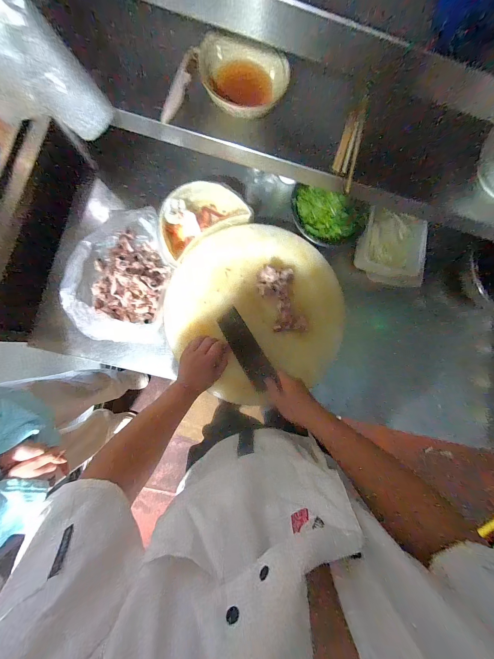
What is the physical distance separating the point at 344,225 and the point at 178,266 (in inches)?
18.81

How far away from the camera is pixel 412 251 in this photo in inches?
26.29

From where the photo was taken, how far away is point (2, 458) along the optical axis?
18.64 inches

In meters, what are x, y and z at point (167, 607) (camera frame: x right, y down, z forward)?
(-0.063, 0.221, 0.188)

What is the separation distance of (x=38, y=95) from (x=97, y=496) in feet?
1.960

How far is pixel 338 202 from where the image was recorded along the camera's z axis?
2.152ft

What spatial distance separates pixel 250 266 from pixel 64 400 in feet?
2.811

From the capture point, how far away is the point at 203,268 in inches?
24.12

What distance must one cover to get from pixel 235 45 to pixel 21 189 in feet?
1.841

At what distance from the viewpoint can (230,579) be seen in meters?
0.207

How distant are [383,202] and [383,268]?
174 mm

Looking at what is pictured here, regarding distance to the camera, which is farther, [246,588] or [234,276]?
[234,276]

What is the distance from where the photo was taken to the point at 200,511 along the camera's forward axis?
29.0cm

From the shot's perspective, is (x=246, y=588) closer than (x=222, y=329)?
Yes

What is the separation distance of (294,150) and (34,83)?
45.9 cm

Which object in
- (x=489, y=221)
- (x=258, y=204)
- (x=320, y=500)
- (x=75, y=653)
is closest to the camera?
(x=75, y=653)

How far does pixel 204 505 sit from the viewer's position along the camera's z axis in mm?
302

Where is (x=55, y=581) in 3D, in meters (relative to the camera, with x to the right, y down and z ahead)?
(-0.162, 0.213, 0.200)

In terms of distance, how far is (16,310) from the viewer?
587 millimetres

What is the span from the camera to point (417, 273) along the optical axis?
0.682 meters

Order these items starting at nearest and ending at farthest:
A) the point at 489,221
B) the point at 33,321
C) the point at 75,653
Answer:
the point at 75,653 < the point at 489,221 < the point at 33,321

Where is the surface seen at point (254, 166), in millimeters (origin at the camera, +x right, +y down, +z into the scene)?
(21, -457, 662)

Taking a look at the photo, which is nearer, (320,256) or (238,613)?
(238,613)
